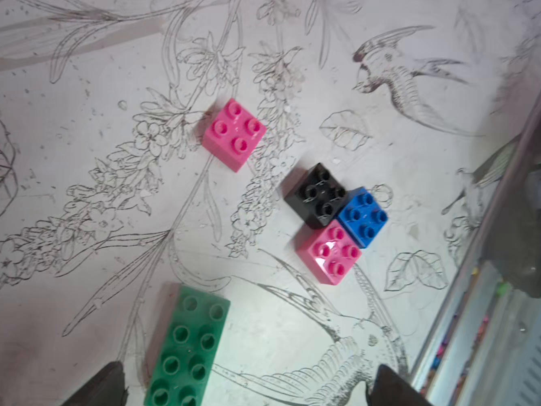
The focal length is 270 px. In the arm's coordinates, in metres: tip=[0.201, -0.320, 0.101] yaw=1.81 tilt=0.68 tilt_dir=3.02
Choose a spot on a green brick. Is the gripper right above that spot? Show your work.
Green brick: at (187, 351)
Where the gripper would land: (217, 335)
Gap right in the picture: about -0.017 m
Gap up in the picture: about -0.008 m
Picture right, in the arm's axes = (cos(yaw), sin(yaw)) = (cos(1.81), sin(1.81)) = (-0.237, 0.972)
Picture up, in the arm's axes = (-sin(yaw), cos(yaw)) = (-0.972, -0.237)
Move = gap right * picture right + gap up * picture up = -0.017 * (-0.237, 0.972) + (-0.008) * (-0.972, -0.237) = (0.012, -0.015) m
Goal = tip + move = (0.201, -0.320) + (0.012, -0.015) = (0.213, -0.335) m
Length of the move = sqrt(0.012^2 + (-0.015)^2) = 0.019 m
Lined up (within 0.02 m)? 0.019 < 0.02, so yes
